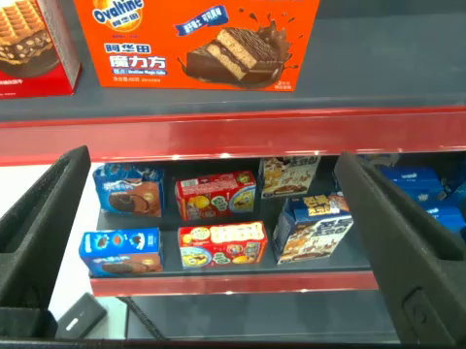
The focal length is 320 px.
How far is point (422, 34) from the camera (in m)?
0.320
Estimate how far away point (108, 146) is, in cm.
25.7
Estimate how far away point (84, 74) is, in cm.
27.0
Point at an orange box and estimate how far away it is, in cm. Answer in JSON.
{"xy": [197, 43], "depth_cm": 21.7}
